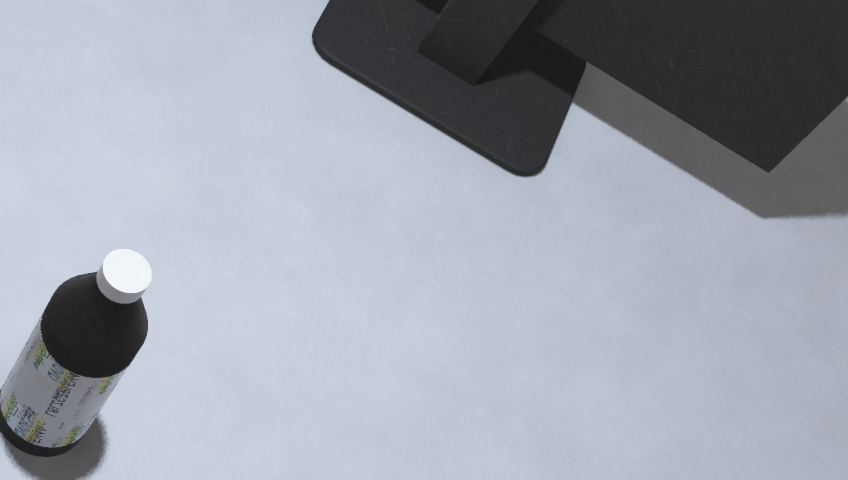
Tell me the distance between the camera and the bottle at x=76, y=356.
a) 0.73 m
b) 0.29 m
c) 1.17 m
d) 0.46 m
Answer: c)
How much distance lies between point x=84, y=367 and point x=450, y=68, point to point?
a) 1.08 m
b) 0.52 m
c) 2.23 m
d) 4.60 m
Answer: b)
How much distance lies between the bottle at x=76, y=356 and point x=581, y=61, point to point?
a) 0.65 m
b) 1.19 m
c) 0.35 m
d) 2.18 m
Answer: a)
Please give distance of point x=482, y=13 from point x=498, y=119.
a) 0.20 m
b) 0.10 m
c) 0.05 m
Answer: b)
Tell me the distance from the viewpoint to point x=84, y=367.
a) 3.09 m
b) 1.90 m
c) 1.17 m
Answer: c)
